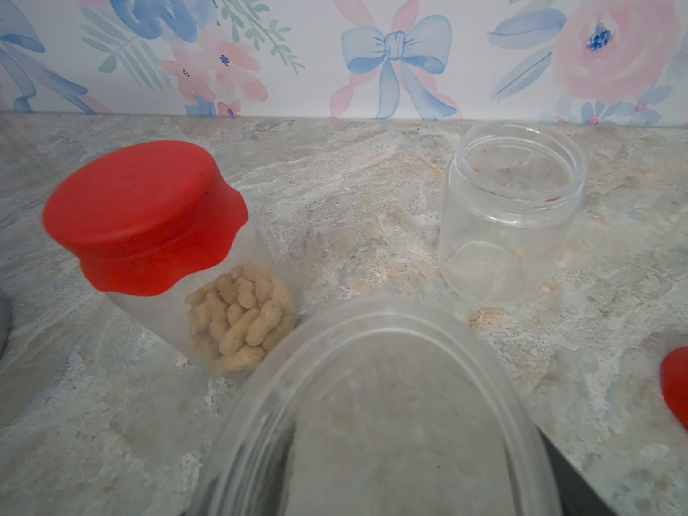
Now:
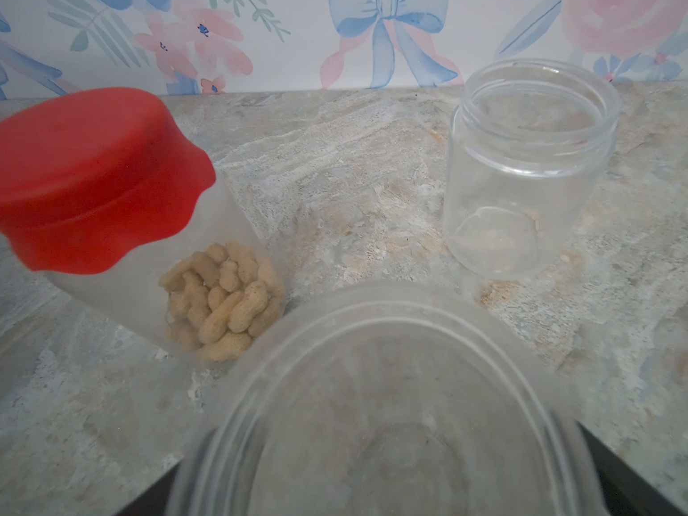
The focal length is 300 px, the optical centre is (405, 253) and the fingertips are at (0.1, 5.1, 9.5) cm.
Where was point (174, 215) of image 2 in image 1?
[216, 250]
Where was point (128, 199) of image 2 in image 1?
[184, 239]
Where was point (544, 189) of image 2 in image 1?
[524, 235]
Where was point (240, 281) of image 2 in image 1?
[256, 300]
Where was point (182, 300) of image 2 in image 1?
[204, 314]
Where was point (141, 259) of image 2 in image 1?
[187, 284]
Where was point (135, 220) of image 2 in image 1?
[187, 254]
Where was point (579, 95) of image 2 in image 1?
[556, 154]
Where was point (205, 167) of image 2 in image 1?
[242, 209]
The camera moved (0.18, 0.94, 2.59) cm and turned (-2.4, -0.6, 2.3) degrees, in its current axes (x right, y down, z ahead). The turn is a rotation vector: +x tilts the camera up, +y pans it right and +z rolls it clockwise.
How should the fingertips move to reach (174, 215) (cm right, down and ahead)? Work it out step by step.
In image 1: (216, 250)
Lens distortion: small
Corrected for the turn = (216, 250) rotated by (2.4, 0.6, -2.3) degrees = (220, 245)
Disparity in x = 220 - 174 = 46 px
Pixels from centre = 220 - 405 = -185 px
Depth = (focal length * move right - pixels from centre * move ahead) / disparity = (300 * 0.18 - (-185) * 2.59) / 46 = (54 - (-479.15)) / 46 = 533.15 / 46 = 11.6 cm
Right of the camera = (x - centre x) * depth / focal length = (174 - 405) * 11.6 / 300 = -8.9 cm
Down from the camera = (y - centre y) * depth / focal length = (215 - 253) * 11.6 / 300 = -1.5 cm
Offset = (right, down, depth) - fingertips = (-8.9, -1.5, 11.6) - (0.1, 5.1, 9.5) = (-9.0, -6.6, 2.1) cm
Between the fingers? no
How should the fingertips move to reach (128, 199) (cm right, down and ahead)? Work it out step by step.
In image 1: (184, 239)
Lens distortion: small
Corrected for the turn = (184, 239) rotated by (2.4, 0.6, -2.3) degrees = (188, 235)
Disparity in x = 188 - 128 = 60 px
Pixels from centre = 188 - 405 = -217 px
Depth = (focal length * move right - pixels from centre * move ahead) / disparity = (300 * 0.18 - (-217) * 2.59) / 60 = (54 - (-562.03)) / 60 = 616.03 / 60 = 10.3 cm
Right of the camera: about -9.5 cm
Down from the camera: about -1.7 cm
Offset = (right, down, depth) - fingertips = (-9.5, -1.7, 10.3) - (0.1, 5.1, 9.5) = (-9.6, -6.8, 0.8) cm
Between the fingers? no
